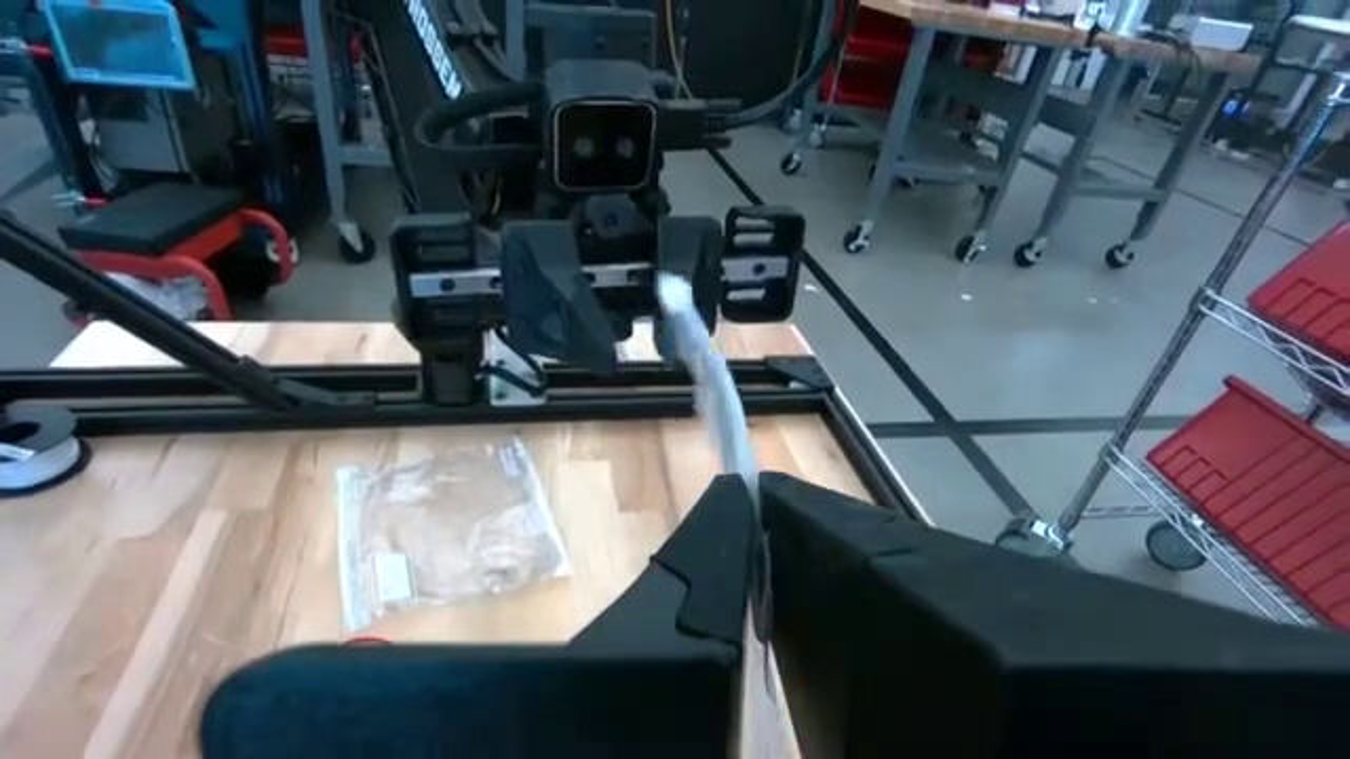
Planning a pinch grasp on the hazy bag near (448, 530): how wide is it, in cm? Approx. 15.3 centimeters
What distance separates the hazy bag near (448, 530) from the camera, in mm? Approx. 517 millimeters
